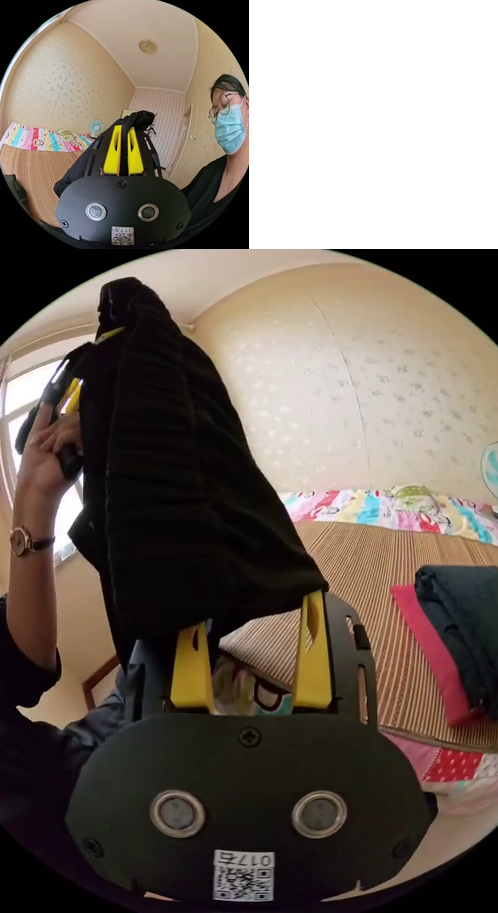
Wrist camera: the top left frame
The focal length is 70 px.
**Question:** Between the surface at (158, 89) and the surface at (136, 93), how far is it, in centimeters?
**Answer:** Looks like 100.3 centimeters.

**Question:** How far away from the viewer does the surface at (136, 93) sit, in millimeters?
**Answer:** I'd estimate 3239 millimeters.

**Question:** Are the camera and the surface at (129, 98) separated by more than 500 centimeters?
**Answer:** No

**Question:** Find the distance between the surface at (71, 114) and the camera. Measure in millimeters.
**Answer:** The surface at (71, 114) sits about 1524 millimeters away.

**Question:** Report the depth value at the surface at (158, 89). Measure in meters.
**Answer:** Depth: 2.813 meters.

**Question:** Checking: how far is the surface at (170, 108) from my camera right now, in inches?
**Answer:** That's 98.3 inches.

